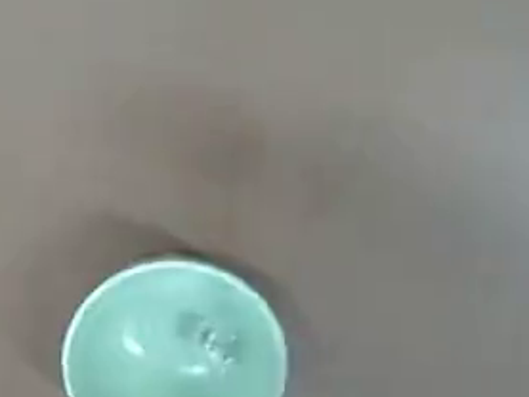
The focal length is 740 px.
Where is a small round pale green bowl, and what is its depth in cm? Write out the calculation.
Location: (176, 361)
Opposite edges: (62, 361), (287, 361)
Apparent span = 287 - 62 = 225 px
Real span: about 12.6 cm
Distance = focal length * real span / apparent span = 740 * 12.6 / 225 = 41.4 cm
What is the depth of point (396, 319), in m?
0.451
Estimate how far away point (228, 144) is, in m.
0.421
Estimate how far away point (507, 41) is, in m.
0.404
